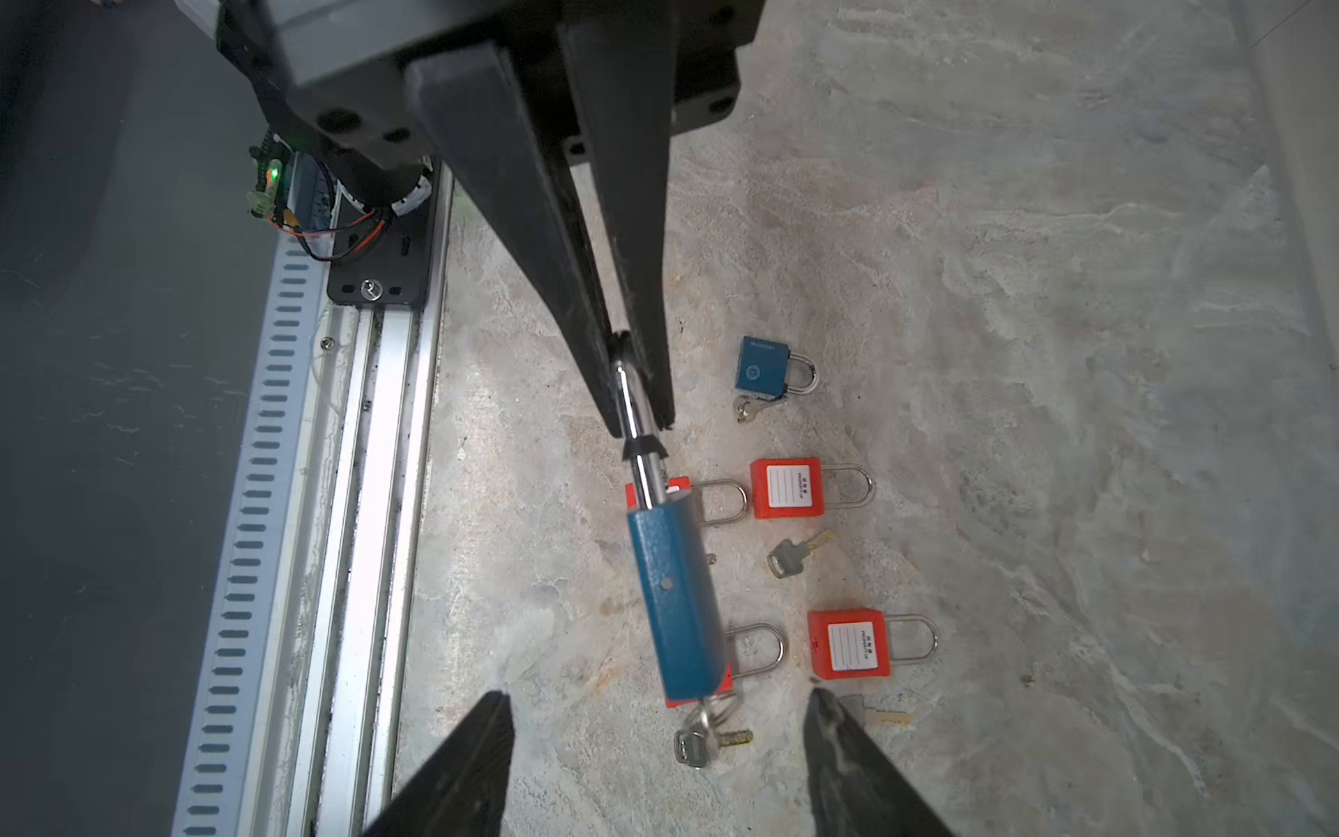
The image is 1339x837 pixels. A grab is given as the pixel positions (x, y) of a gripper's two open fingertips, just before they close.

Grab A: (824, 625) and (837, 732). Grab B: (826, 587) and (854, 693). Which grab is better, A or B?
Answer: B

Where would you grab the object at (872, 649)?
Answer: [[796, 640], [890, 639]]

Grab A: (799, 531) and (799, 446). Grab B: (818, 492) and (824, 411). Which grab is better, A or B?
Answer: A

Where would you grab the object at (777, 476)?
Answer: [[768, 446], [776, 534]]

